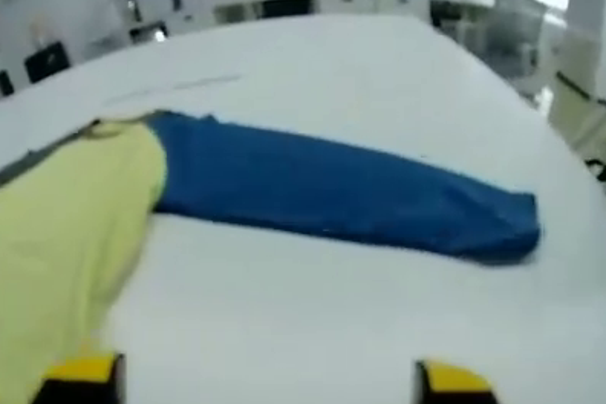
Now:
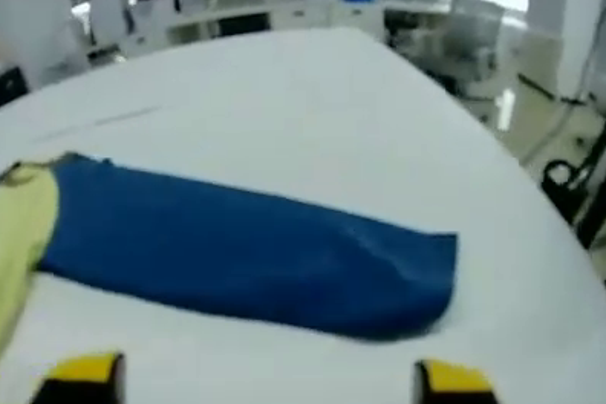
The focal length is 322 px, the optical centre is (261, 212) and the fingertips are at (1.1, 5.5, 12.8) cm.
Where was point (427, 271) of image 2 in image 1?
[516, 218]
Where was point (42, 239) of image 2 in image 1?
[157, 183]
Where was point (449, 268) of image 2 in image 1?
[532, 219]
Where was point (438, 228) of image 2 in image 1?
[517, 189]
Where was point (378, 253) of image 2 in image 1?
[478, 201]
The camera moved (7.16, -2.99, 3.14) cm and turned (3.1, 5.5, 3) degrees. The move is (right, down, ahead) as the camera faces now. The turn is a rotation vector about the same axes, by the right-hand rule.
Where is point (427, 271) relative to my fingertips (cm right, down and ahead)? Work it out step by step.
Match in image 1: (516, 218)
Lens distortion: too large to triangulate
Estimated depth ≈ 16.9 cm
Right of the camera ≈ 9.8 cm
Down from the camera ≈ 3.5 cm
Offset = (right, down, depth) - fingertips = (9.8, 3.5, 16.9) - (1.1, 5.5, 12.8) = (8.7, -2.0, 4.1) cm
Between the fingers? no
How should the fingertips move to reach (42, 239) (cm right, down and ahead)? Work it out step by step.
Match in image 1: (157, 183)
Lens distortion: too large to triangulate
Estimated depth ≈ 24.1 cm
Right of the camera ≈ -19.8 cm
Down from the camera ≈ 2.4 cm
Offset = (right, down, depth) - fingertips = (-19.8, 2.4, 24.1) - (1.1, 5.5, 12.8) = (-20.9, -3.1, 11.3) cm
Between the fingers? no
